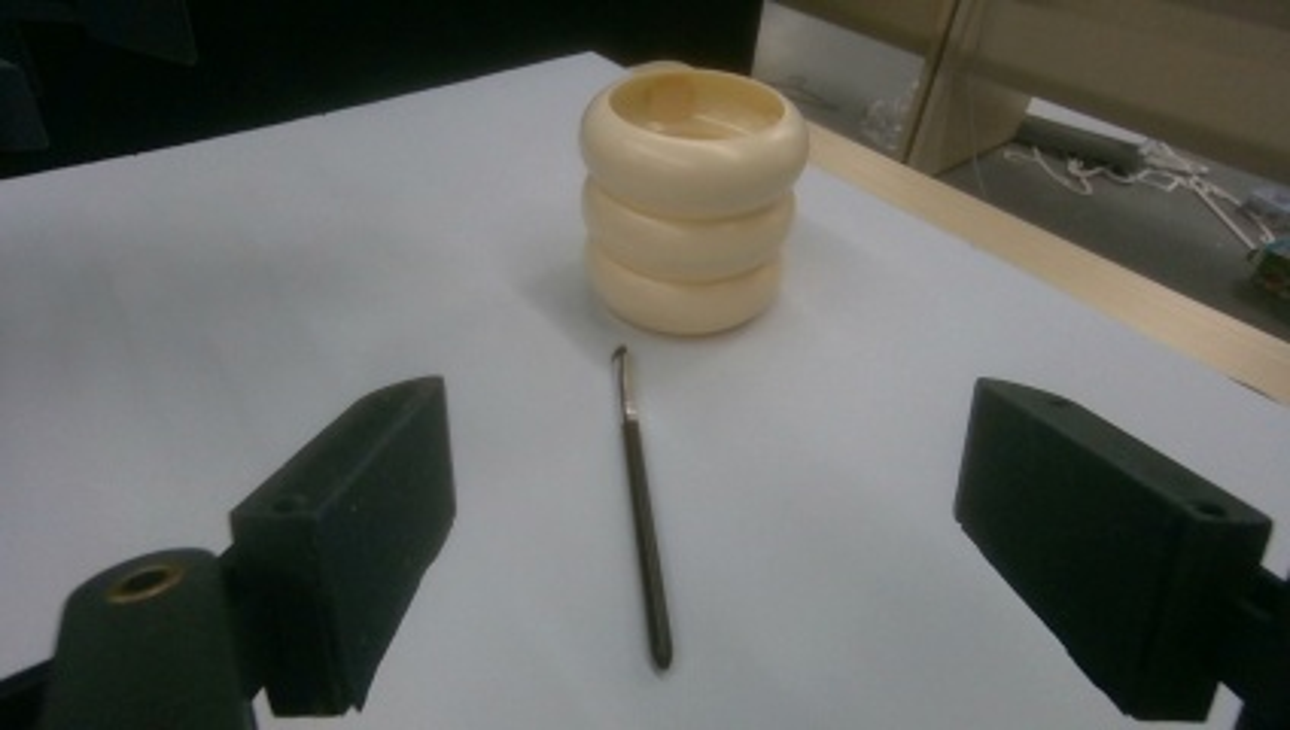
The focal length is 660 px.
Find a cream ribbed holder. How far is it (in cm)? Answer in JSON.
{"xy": [655, 263], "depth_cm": 29.7}
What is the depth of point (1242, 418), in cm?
30.5
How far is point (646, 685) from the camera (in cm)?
20.8
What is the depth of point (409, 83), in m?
0.823
